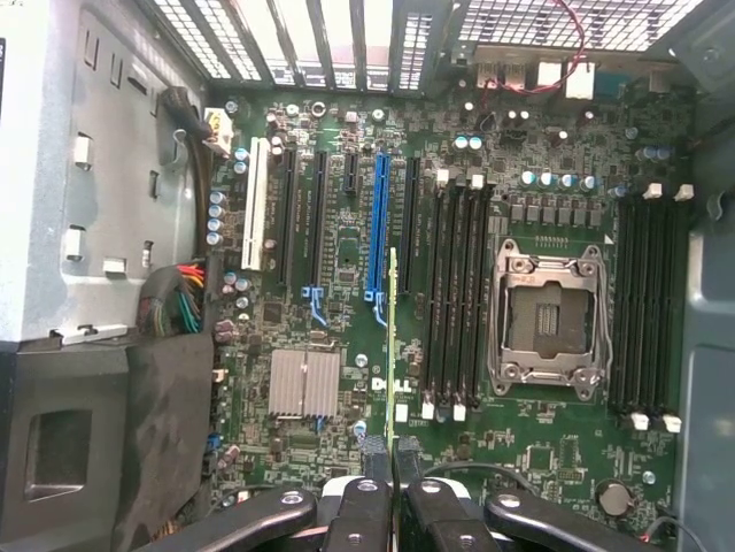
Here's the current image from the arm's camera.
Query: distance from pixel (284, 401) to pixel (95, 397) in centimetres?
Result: 13.5cm
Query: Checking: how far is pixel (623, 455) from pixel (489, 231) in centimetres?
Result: 17.4cm
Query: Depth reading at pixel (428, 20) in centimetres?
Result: 21.7cm
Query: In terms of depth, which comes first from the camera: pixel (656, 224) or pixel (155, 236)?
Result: pixel (155, 236)
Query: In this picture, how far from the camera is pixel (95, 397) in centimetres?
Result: 17.7cm
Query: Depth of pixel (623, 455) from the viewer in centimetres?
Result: 29.8cm
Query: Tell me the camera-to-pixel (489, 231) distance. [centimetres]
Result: 30.3cm
